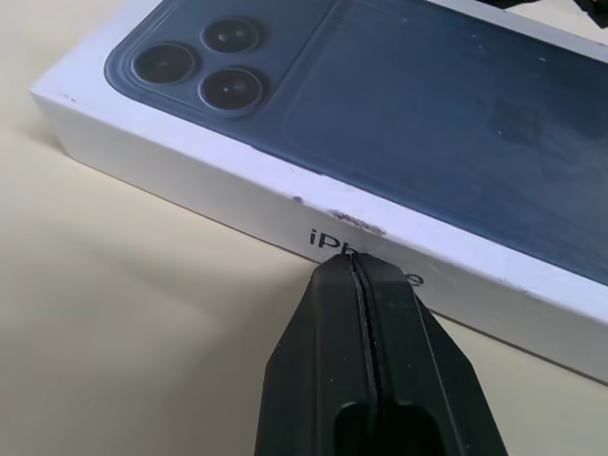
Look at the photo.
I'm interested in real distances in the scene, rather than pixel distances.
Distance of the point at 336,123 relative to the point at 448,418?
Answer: The distance is about 6.5 centimeters.
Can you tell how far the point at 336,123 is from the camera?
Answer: About 9.8 centimeters from the camera.
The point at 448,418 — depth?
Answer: The camera is 5.5 centimeters from the point at 448,418.
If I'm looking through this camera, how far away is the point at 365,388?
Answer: Roughly 5.7 centimeters.
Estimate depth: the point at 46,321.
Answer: Looks like 9.4 centimeters.
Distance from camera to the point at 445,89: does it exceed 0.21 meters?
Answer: no
